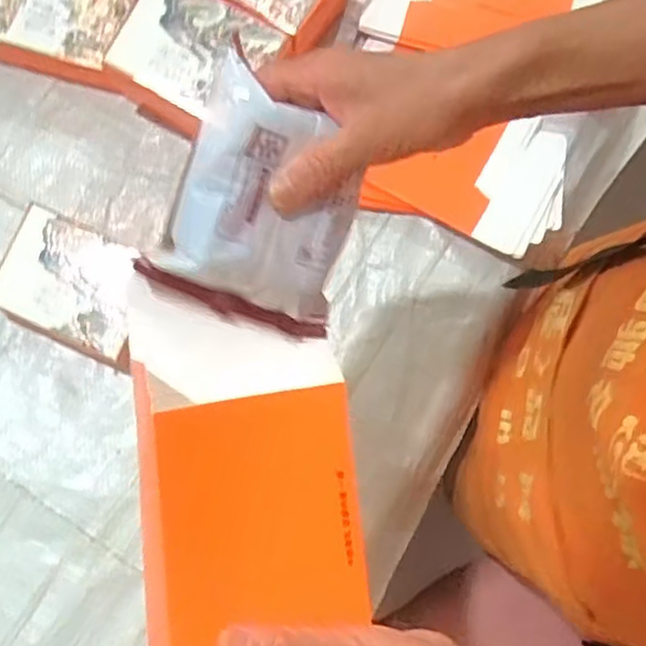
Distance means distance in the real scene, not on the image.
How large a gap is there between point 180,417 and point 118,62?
411mm

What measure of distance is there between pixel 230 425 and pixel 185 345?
0.060 m

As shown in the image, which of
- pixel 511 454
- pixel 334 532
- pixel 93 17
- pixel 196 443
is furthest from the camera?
pixel 93 17

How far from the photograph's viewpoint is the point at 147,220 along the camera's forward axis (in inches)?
27.23

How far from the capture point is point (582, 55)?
13.72 inches

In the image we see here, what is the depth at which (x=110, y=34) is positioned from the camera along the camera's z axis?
672 mm

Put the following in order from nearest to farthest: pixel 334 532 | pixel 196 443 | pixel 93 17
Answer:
pixel 196 443
pixel 334 532
pixel 93 17

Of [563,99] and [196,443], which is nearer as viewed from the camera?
[196,443]

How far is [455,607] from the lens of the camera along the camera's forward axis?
871 mm

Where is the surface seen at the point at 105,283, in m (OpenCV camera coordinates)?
(-0.190, -0.034, 0.637)

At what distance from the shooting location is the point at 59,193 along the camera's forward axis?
0.689 m

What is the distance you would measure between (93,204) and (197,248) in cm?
39.6

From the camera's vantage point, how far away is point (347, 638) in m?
0.325

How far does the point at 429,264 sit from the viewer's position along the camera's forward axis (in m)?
0.694

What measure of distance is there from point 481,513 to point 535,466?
0.174 metres

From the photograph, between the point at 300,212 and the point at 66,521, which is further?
the point at 66,521

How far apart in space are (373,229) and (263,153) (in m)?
0.374

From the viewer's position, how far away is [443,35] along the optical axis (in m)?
0.717

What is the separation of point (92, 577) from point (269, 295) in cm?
39.8

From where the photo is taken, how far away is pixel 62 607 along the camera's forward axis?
63.4cm

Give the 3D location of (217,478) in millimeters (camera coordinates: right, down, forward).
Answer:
(-46, 67, 319)

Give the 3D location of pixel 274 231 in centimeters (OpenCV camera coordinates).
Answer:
(-2.3, -4.3, 35.0)

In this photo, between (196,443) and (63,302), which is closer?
(196,443)
